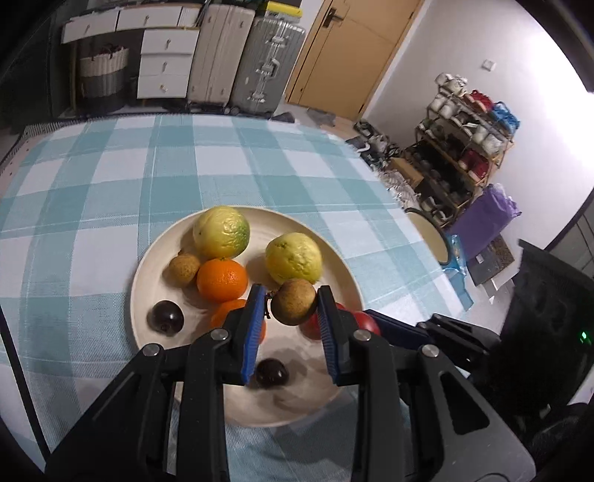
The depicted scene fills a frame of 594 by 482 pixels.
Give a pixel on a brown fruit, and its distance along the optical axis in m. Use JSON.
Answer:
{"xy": [294, 301], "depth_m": 0.114}

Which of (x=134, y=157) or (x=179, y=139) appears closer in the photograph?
(x=134, y=157)

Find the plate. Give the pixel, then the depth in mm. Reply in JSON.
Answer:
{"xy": [148, 267], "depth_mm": 158}

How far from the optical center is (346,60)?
5.519ft

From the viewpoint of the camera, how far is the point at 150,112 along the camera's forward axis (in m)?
1.129

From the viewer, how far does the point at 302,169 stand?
36.4 centimetres

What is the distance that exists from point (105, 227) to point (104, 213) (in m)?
0.021

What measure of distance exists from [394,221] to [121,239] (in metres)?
0.394

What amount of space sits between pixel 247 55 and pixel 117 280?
1.487 meters

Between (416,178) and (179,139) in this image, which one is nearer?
(179,139)

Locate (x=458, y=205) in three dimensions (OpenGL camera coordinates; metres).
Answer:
(1.152, 0.188, -1.253)

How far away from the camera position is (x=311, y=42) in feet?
4.822

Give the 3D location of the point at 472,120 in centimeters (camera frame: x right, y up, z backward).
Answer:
(124.6, 77.4, -105.3)

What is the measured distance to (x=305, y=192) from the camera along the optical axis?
12.89 inches

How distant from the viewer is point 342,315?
0.097 m

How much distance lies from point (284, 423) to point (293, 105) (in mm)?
2265

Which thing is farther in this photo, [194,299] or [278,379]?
[194,299]

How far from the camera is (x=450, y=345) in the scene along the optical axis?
0.415 ft

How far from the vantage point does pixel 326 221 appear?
0.302 metres
